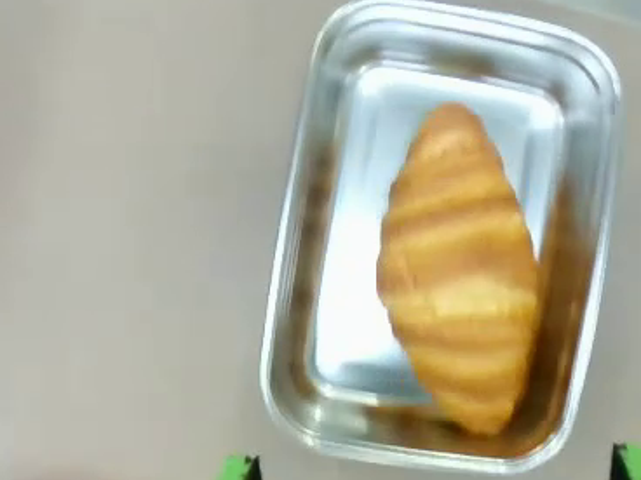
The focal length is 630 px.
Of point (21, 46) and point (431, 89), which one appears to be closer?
point (431, 89)

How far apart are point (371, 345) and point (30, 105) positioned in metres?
0.221

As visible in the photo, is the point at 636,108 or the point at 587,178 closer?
the point at 587,178

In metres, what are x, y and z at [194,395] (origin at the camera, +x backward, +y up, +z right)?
(-0.299, -0.075, -0.063)

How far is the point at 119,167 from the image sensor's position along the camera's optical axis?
30.6 cm

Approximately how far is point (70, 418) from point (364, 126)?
0.691ft

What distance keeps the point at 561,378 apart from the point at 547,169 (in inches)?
4.02

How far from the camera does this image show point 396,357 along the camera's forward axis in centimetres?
29.1

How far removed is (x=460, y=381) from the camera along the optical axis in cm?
25.3

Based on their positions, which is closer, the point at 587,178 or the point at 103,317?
the point at 587,178

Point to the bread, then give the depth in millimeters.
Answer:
(460, 268), 242 millimeters

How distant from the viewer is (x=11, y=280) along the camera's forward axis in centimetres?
30.9

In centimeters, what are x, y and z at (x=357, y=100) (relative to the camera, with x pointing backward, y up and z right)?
(-29.3, 6.7, 1.7)

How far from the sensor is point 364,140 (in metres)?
0.294

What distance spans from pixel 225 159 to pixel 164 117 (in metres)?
0.039

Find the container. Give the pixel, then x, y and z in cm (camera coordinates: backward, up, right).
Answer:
[333, 180], at (-29.2, 2.8, 0.6)

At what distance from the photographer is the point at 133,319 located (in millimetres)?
303

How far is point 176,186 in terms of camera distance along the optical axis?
0.303 meters

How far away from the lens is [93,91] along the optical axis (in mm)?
308
